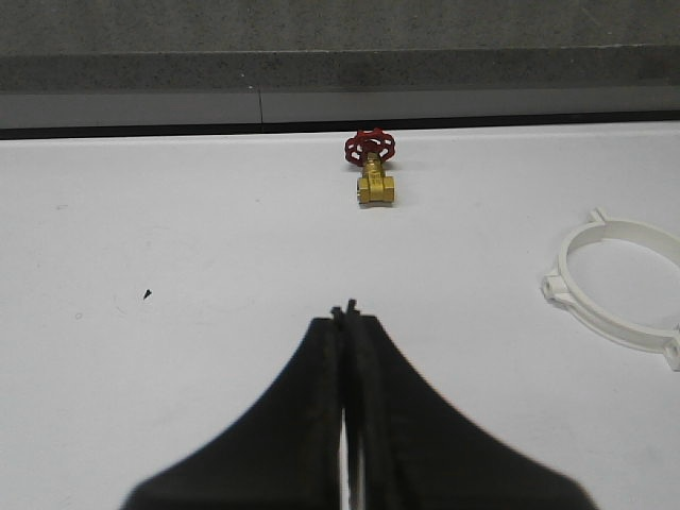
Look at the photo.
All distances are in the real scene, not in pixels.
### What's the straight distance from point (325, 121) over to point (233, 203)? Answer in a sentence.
I'd say 15.6 cm.

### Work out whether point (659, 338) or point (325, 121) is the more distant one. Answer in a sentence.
My answer is point (325, 121).

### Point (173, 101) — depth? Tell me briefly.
Maybe 56.0 cm.

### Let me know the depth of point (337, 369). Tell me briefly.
10.2 cm or so.

